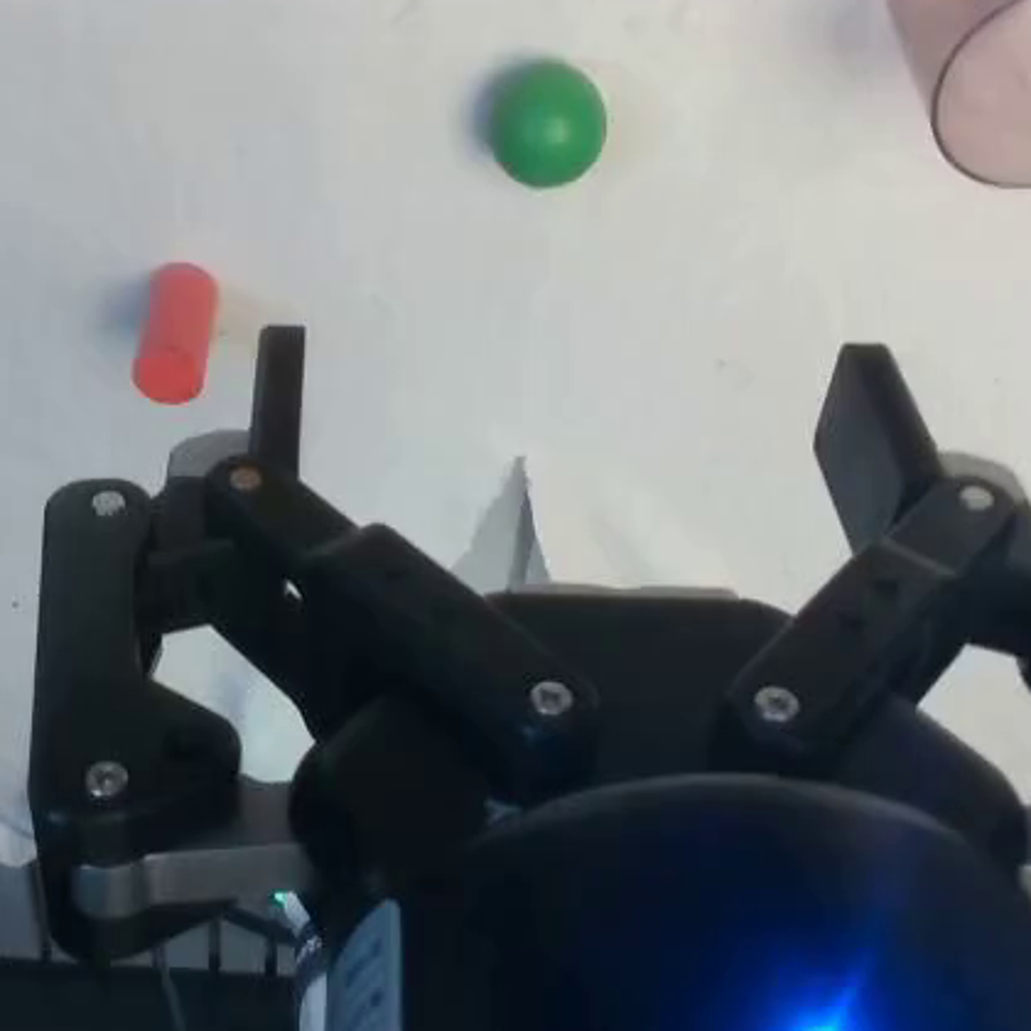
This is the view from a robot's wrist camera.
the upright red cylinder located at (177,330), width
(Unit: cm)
3.1 centimeters.
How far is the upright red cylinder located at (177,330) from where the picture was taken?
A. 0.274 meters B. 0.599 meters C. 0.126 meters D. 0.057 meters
B.
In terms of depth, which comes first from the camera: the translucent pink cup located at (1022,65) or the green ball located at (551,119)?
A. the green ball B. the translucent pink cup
B.
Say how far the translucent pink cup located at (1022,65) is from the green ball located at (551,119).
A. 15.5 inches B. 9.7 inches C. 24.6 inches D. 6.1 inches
D.
